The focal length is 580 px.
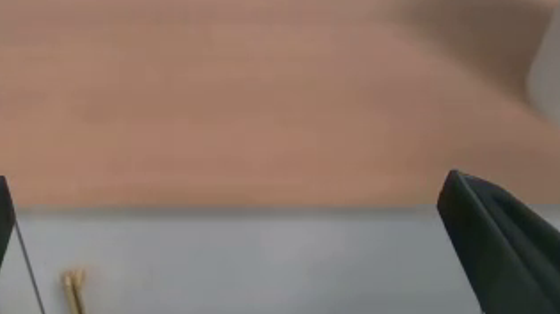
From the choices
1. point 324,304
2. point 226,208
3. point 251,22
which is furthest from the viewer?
point 251,22

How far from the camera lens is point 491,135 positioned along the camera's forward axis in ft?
1.50

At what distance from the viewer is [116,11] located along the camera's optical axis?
1.940 ft

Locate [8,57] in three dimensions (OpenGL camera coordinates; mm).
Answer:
(-243, 91, -497)

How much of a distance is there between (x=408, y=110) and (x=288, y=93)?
0.09 metres

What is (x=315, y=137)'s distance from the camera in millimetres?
436

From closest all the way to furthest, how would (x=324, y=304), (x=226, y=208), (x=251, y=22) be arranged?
(x=226, y=208), (x=324, y=304), (x=251, y=22)

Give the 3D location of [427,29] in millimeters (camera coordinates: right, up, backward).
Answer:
(139, 122, -603)

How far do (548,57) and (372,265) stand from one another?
20.0 centimetres

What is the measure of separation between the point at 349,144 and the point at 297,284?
0.390ft

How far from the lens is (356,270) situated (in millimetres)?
456

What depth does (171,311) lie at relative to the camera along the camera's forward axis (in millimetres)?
468

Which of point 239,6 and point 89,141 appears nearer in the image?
point 89,141

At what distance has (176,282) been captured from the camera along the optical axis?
442mm

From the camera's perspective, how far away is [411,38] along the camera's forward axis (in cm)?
58.6

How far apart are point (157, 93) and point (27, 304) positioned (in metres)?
0.20

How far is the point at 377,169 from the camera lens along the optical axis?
0.41m

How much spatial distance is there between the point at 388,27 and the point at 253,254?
289 mm

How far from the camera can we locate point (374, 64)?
0.54 metres

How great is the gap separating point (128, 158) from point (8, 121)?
0.352 ft

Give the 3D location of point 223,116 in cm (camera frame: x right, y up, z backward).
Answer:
(-4.5, 3.1, -44.8)

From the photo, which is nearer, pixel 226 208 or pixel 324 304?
pixel 226 208

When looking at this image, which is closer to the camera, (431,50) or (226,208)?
(226,208)
